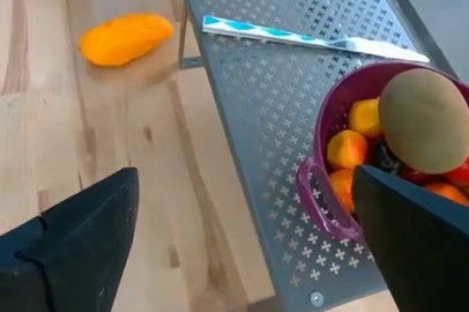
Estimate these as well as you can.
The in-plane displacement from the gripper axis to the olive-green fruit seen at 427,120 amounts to 4.4 in to the right and 0.8 in down.
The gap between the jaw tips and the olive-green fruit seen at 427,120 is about 6.3 in.
